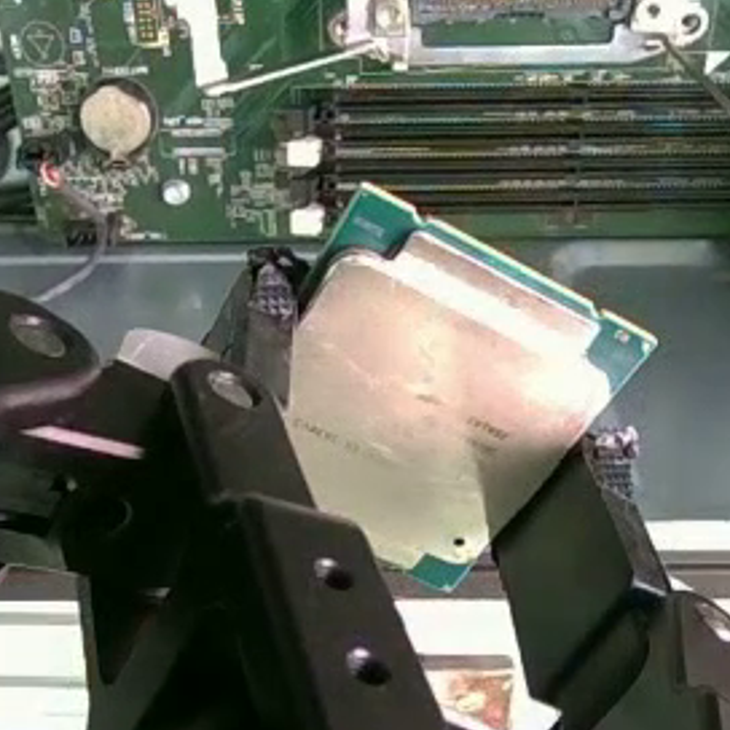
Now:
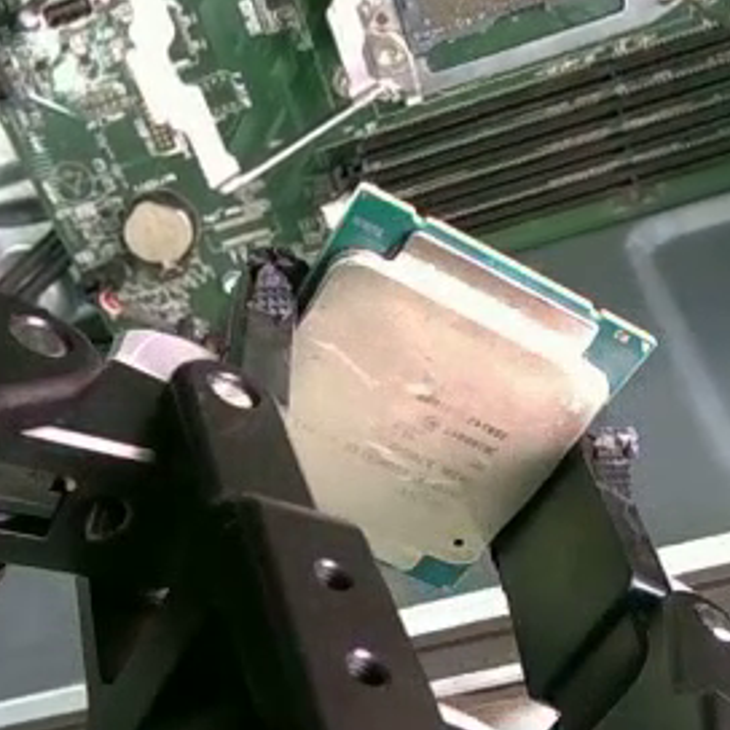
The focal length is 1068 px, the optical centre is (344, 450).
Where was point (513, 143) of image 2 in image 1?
[478, 136]
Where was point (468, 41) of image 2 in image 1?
[464, 27]
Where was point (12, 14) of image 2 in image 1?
out of view
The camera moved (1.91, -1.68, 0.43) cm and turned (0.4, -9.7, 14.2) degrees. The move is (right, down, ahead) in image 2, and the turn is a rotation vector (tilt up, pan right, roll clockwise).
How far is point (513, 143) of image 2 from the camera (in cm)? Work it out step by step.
Same point in image 1: (478, 136)
Lens distortion: small
Corrected for the turn = (478, 136) rotated by (-0.4, 9.7, -14.2) degrees = (581, 88)
Shift in x = 581 − 513 = 68 px
Pixels from centre = 581 − 344 = 237 px
Depth = (focal length × move right − pixels from centre × move ahead) / shift = (1068 × 1.91 − 237 × 0.43) / 68 = (2039.88 − 101.91) / 68 = 1937.97 / 68 = 28.5 cm
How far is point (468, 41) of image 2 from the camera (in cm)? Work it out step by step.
Same point in image 1: (464, 27)
Lens distortion: small
Corrected for the turn = (464, 27) rotated by (-0.4, 9.7, -14.2) degrees = (539, -15)
Shift in x = 539 − 468 = 71 px
Pixels from centre = 539 − 344 = 195 px
Depth = (focal length × move right − pixels from centre × move ahead) / shift = (1068 × 1.91 − 195 × 0.43) / 71 = (2039.88 − 83.85) / 71 = 1956.03 / 71 = 27.5 cm
